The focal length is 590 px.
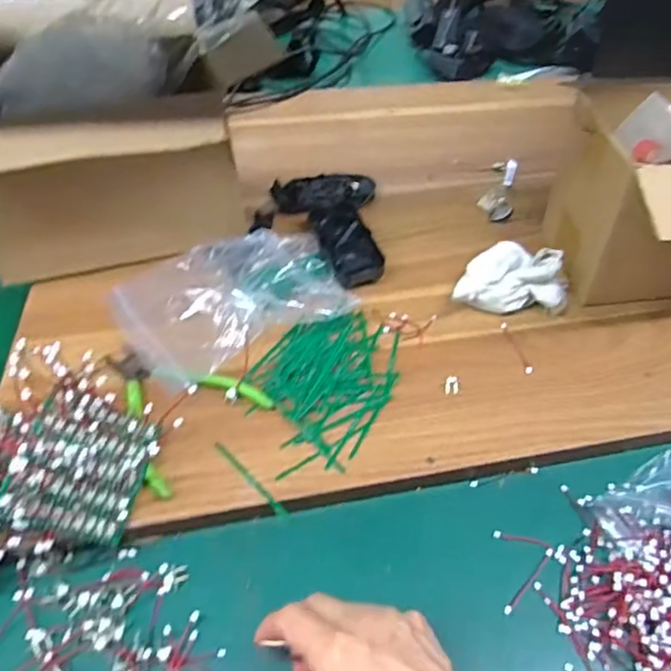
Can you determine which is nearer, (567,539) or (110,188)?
(567,539)

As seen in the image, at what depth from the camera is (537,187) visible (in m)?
0.664

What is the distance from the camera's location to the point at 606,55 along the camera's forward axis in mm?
774

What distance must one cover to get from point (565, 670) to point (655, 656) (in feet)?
0.196

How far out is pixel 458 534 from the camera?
0.459 meters

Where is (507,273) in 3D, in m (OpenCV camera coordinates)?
(0.166, -0.060, 0.537)

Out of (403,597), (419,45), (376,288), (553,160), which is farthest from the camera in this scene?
(419,45)

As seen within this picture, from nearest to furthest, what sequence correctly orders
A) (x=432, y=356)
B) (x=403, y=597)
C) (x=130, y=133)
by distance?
(x=403, y=597) → (x=130, y=133) → (x=432, y=356)

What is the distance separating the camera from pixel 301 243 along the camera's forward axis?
2.046ft

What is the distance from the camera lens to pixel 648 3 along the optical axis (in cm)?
69.3

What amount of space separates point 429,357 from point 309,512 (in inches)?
6.51

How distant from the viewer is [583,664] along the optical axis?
0.399 m

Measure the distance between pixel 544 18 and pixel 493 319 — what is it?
0.635m

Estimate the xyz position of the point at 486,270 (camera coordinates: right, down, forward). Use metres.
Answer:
(0.149, -0.065, 0.554)

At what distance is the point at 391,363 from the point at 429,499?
12.0 cm

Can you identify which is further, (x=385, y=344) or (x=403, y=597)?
(x=385, y=344)

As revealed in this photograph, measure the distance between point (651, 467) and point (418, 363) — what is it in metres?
0.218

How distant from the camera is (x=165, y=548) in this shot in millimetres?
471

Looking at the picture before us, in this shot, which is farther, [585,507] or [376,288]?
[376,288]

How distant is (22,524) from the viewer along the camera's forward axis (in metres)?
0.414

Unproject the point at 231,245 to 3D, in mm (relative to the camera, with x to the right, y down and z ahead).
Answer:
(-97, -91, 595)

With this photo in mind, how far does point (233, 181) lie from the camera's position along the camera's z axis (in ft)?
1.954

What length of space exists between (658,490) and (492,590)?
0.531 ft
